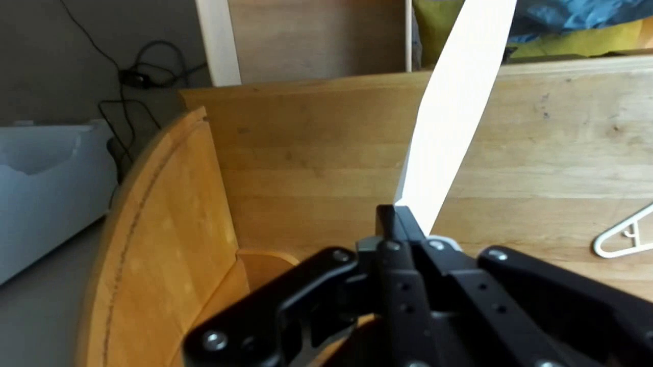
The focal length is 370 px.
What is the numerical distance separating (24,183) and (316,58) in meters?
1.097

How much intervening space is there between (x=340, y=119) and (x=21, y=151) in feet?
5.170

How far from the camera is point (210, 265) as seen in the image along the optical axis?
1.956 feet

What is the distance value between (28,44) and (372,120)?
1.614 m

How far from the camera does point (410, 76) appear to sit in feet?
1.744

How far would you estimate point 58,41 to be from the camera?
1446 millimetres

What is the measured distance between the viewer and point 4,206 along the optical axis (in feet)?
3.742

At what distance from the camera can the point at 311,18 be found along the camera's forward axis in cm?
66.7

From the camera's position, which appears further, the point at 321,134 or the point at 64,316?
the point at 64,316

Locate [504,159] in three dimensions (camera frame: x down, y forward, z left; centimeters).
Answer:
(-3.9, 55.1, -25.9)

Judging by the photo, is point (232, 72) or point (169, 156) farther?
point (232, 72)

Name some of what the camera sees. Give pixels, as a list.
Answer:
- paper (454, 112)

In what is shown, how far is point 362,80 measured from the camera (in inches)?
21.47

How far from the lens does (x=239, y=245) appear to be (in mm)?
695

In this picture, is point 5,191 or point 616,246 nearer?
point 616,246

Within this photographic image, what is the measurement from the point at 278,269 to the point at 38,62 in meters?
1.493

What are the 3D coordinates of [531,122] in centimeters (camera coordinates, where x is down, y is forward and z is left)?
(-8.9, 52.4, -28.4)

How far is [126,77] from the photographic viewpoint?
4.718 feet
